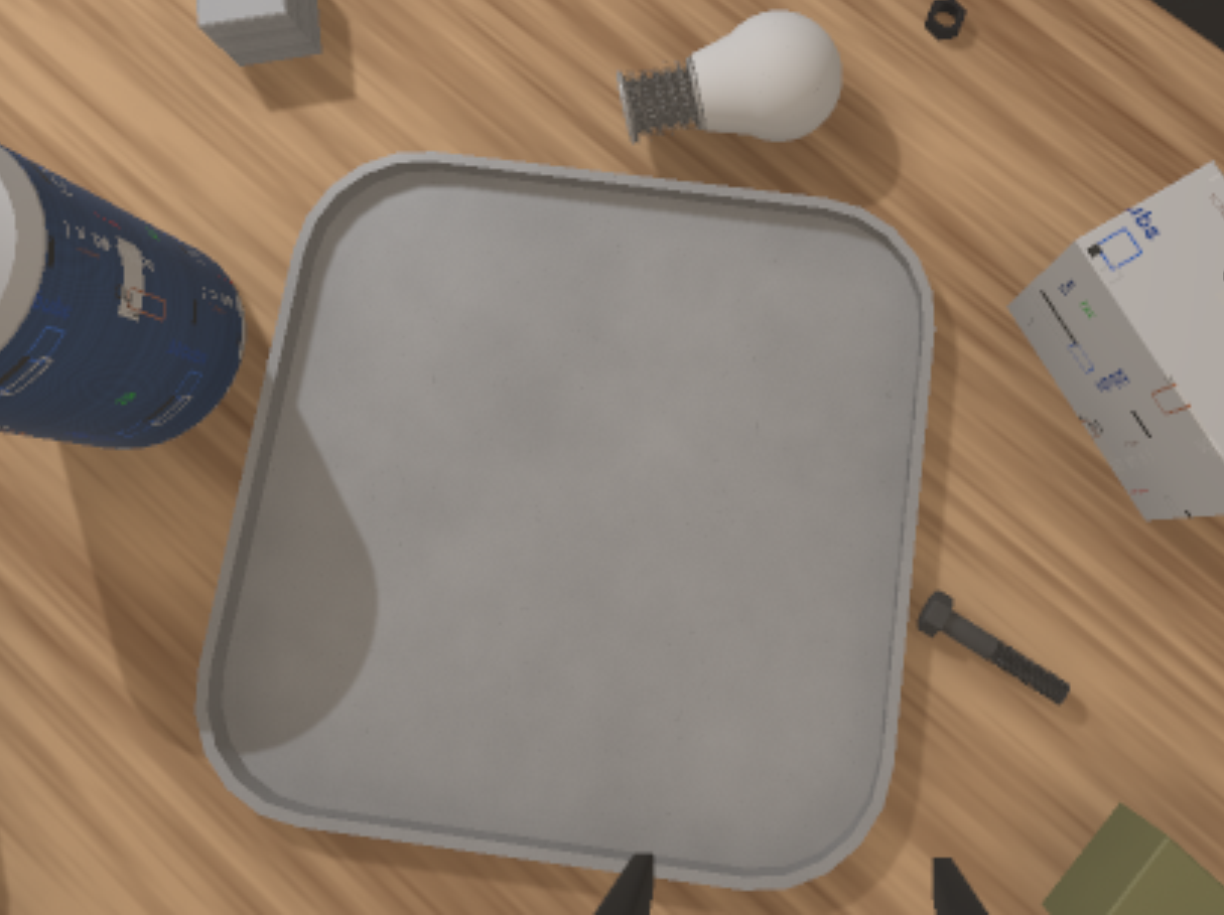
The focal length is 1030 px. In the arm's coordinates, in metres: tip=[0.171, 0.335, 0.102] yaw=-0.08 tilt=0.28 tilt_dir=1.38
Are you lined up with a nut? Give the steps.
Nut: at (944, 28)
Going straight down, the gripper lands at: (771, 678)
Offset right in the picture: about 0.063 m
Offset up in the picture: about 0.224 m
Picture right, in the arm's axes = (cos(yaw), sin(yaw)) = (cos(-0.08), sin(-0.08)) = (0.997, -0.080)
Picture up, in the arm's axes = (-sin(yaw), cos(yaw)) = (0.080, 0.997)
Move = offset right * picture right + offset up * picture up = 0.063 * (0.997, -0.080) + 0.224 * (0.080, 0.997) = (0.081, 0.218) m
Target = tip + move = (0.171, 0.335) + (0.081, 0.218) = (0.252, 0.553) m
Distance to move = sqrt(0.081^2 + 0.218^2) = 0.233 m
Lined up (within 0.02 m)? 0.233 >= 0.02, so no
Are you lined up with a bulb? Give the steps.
Bulb: at (741, 83)
Going straight down, the gripper lands at: (771, 678)
Offset right in the picture: about -0.009 m
Offset up in the picture: about 0.189 m
Picture right, in the arm's axes = (cos(yaw), sin(yaw)) = (cos(-0.08), sin(-0.08)) = (0.997, -0.080)
Picture up, in the arm's axes = (-sin(yaw), cos(yaw)) = (0.080, 0.997)
Move = offset right * picture right + offset up * picture up = -0.009 * (0.997, -0.080) + 0.189 * (0.080, 0.997) = (0.006, 0.189) m
Target = tip + move = (0.171, 0.335) + (0.006, 0.189) = (0.177, 0.524) m
Distance to move = sqrt(0.006^2 + 0.189^2) = 0.189 m
Lined up (within 0.02 m)? 0.189 >= 0.02, so no
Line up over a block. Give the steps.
Block: at (258, 1)
Going straight down, the gripper lands at: (771, 678)
Offset right in the picture: about -0.174 m
Offset up in the picture: about 0.222 m
Picture right, in the arm's axes = (cos(yaw), sin(yaw)) = (cos(-0.08), sin(-0.08)) = (0.997, -0.080)
Picture up, in the arm's axes = (-sin(yaw), cos(yaw)) = (0.080, 0.997)
Move = offset right * picture right + offset up * picture up = -0.174 * (0.997, -0.080) + 0.222 * (0.080, 0.997) = (-0.156, 0.235) m
Target = tip + move = (0.171, 0.335) + (-0.156, 0.235) = (0.015, 0.570) m
Distance to move = sqrt((-0.156)^2 + 0.235^2) = 0.282 m
Lined up before the move (within 0.02 m)? 0.282 >= 0.02, so no
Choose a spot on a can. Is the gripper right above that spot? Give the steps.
Can: at (92, 315)
Going straight down, the gripper lands at: (771, 678)
Offset right in the picture: about -0.181 m
Offset up in the picture: about 0.101 m
Picture right, in the arm's axes = (cos(yaw), sin(yaw)) = (cos(-0.08), sin(-0.08)) = (0.997, -0.080)
Picture up, in the arm's axes = (-sin(yaw), cos(yaw)) = (0.080, 0.997)
Move = offset right * picture right + offset up * picture up = -0.181 * (0.997, -0.080) + 0.101 * (0.080, 0.997) = (-0.172, 0.115) m
Target = tip + move = (0.171, 0.335) + (-0.172, 0.115) = (-0.001, 0.450) m
Distance to move = sqrt((-0.172)^2 + 0.115^2) = 0.207 m
Lined up (within 0.02 m)? 0.207 >= 0.02, so no
